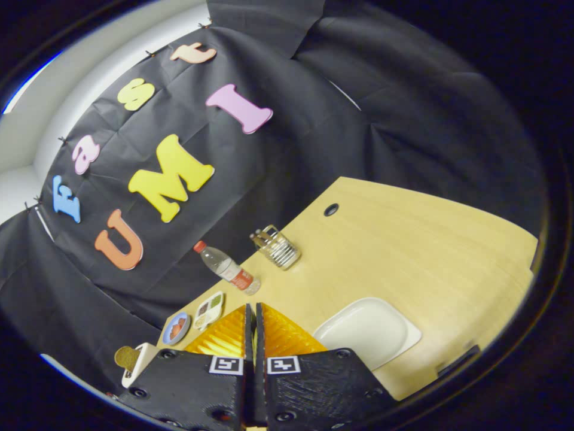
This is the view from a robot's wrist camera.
Pick the nearer of the empty white tray at pixel <369, 331> and the spot at pixel <377, 166>.
Answer:
the empty white tray at pixel <369, 331>
Has the wooden table at pixel <400, 251> got more than 20 cm of space between it and the camera? True or false?
Answer:
true
Who is nearer to the camera, the spot at pixel <207, 157> or the small white tray at pixel <208, 310>?
Answer:
the small white tray at pixel <208, 310>
distance camera the spot at pixel <137, 206>
Answer:
70.9 cm
does the spot at pixel <256, 284> exceed 20 cm in distance from the camera
True or false?
Answer:
true
What's the depth of the spot at pixel <143, 166> in this frame?
Answer:
68.3 cm
